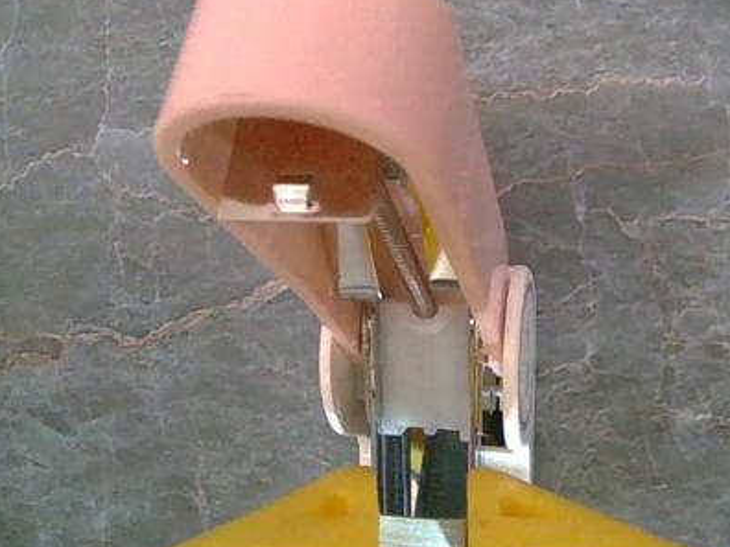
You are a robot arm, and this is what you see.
Between the stapler seen at (334, 78) and the spot at pixel (494, 148), the one that lies farther from the camera is the spot at pixel (494, 148).
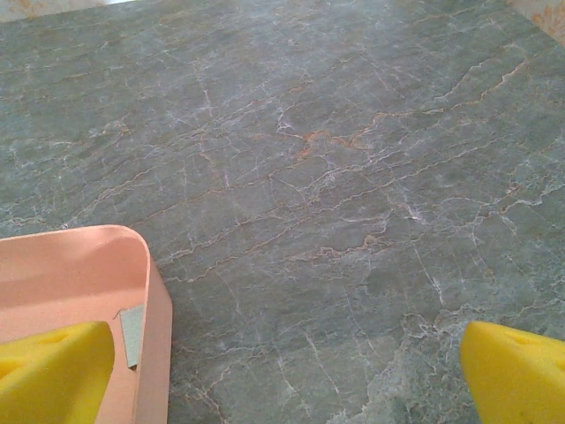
Between the tray wall seen at (157, 309) and the spot at pixel (284, 71), the one that lies farther from the camera is the spot at pixel (284, 71).
